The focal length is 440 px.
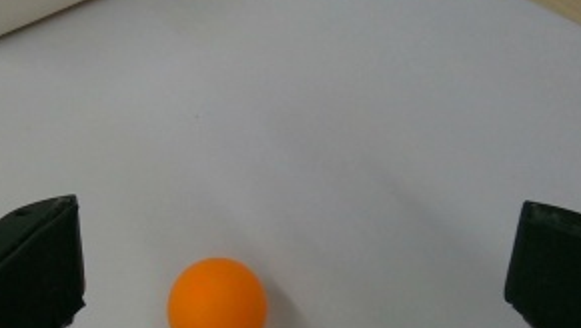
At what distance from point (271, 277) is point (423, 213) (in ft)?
0.28

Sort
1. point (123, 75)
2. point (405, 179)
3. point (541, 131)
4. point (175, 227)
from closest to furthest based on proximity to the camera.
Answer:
1. point (175, 227)
2. point (405, 179)
3. point (541, 131)
4. point (123, 75)

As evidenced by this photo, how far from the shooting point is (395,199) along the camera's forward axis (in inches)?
9.10

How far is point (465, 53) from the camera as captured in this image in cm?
29.8

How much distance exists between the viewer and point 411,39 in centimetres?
30.6

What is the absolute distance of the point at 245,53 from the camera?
0.29m

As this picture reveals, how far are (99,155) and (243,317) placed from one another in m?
0.14

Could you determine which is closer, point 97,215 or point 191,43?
point 97,215

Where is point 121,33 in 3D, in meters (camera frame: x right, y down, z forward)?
(-0.122, -0.095, 0.307)

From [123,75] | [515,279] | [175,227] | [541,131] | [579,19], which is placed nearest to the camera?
[515,279]

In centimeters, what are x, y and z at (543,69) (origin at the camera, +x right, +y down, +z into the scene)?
(15.8, -5.9, 28.9)

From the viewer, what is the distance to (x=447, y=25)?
314 millimetres

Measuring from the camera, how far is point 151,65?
28.8 cm

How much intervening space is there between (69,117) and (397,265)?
8.22 inches

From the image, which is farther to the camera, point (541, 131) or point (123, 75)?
point (123, 75)

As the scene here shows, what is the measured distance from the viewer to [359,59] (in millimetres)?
294

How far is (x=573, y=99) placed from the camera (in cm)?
27.5

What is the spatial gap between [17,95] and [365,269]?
242 millimetres

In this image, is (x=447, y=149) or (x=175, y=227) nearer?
(x=175, y=227)

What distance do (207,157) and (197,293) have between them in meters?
0.10

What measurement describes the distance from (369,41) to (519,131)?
4.30 inches

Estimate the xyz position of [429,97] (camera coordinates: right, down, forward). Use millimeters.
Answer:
(84, -41, 274)

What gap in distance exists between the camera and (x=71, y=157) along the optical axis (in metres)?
0.24
